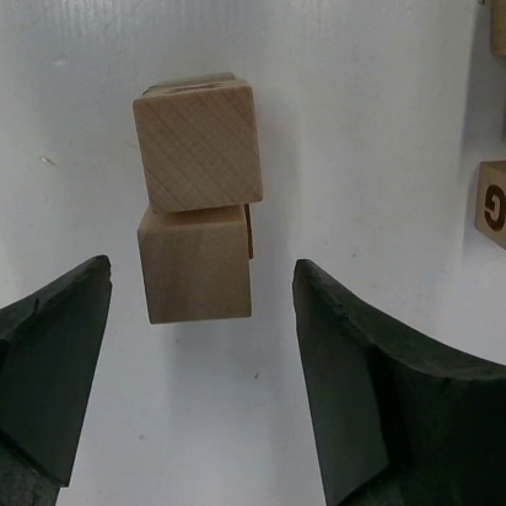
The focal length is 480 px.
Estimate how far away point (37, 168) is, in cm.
20.1
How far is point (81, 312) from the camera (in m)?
0.121
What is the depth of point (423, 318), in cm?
22.0
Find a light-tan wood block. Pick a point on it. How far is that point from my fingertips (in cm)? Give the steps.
Where the fingertips would meet: pixel (200, 268), depth ≈ 14.9 cm
Light-tan wood block: pixel (195, 128), depth ≈ 12.1 cm
Ahead = object depth − fingertip depth = 12.1 − 14.9 = -2.8 cm
Right of the fingertips ≈ 0.0 cm
Down from the fingertips ≈ -3.8 cm
Total distance = √(ahead² + right² + down²) = √((-2.8)² + 0.0² + (-3.8)²) = 4.7 cm
